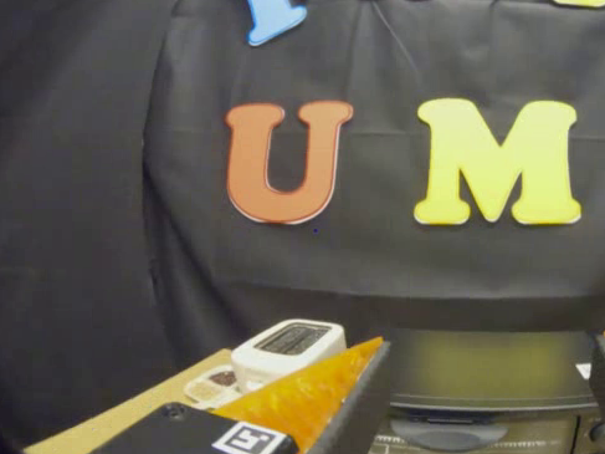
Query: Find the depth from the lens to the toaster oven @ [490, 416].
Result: 31.2 centimetres
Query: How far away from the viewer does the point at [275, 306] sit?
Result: 86.3 centimetres
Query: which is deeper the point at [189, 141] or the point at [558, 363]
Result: the point at [189, 141]
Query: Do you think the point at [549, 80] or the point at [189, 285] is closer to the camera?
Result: the point at [549, 80]
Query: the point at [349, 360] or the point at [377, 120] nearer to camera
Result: the point at [349, 360]
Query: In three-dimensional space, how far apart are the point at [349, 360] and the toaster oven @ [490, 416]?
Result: 26.9 centimetres
